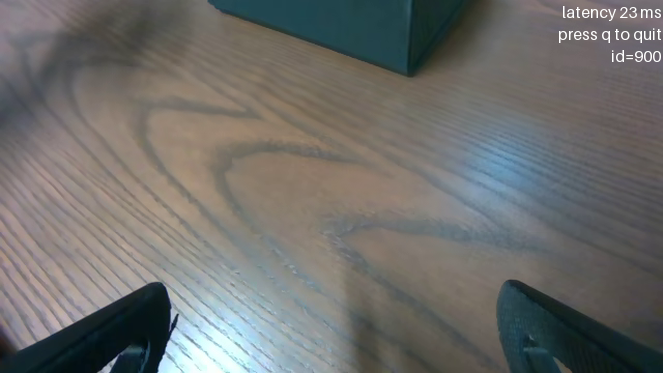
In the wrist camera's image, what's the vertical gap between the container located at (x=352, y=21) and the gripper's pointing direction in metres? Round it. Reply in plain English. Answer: Shift 0.08 meters up to line up.
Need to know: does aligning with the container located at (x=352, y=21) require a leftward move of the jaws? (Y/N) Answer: N
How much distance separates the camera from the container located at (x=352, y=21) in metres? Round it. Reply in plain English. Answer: Estimated at 0.22 meters.
